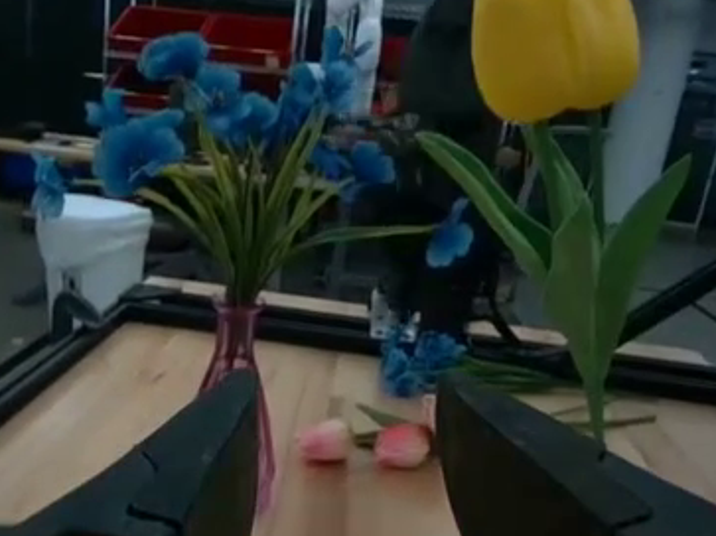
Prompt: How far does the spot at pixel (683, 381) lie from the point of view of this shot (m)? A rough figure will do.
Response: 0.73

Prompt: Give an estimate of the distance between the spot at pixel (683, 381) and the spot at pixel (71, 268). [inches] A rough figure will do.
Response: 88

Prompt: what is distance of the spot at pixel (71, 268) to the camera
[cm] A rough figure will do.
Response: 240

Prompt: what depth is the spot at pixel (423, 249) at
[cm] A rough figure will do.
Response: 55

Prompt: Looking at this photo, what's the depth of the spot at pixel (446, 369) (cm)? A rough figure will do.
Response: 66

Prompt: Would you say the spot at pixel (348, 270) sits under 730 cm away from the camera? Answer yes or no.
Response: Yes

